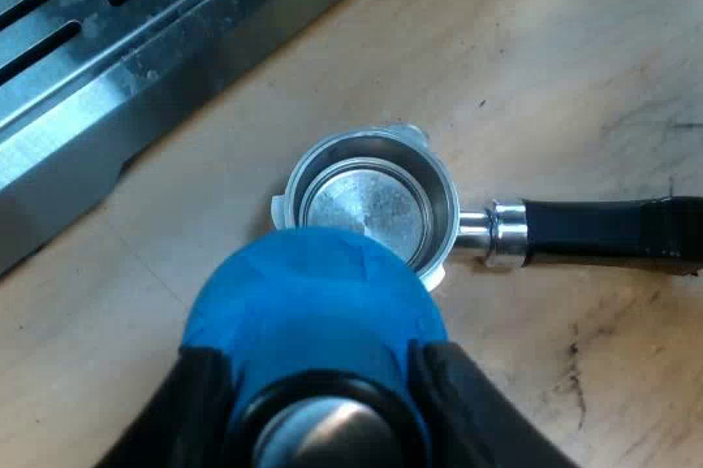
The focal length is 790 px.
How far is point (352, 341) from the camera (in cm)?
10.6
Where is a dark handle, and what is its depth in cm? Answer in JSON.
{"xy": [655, 233], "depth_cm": 28.7}
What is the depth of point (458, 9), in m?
0.342
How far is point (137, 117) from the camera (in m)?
0.264
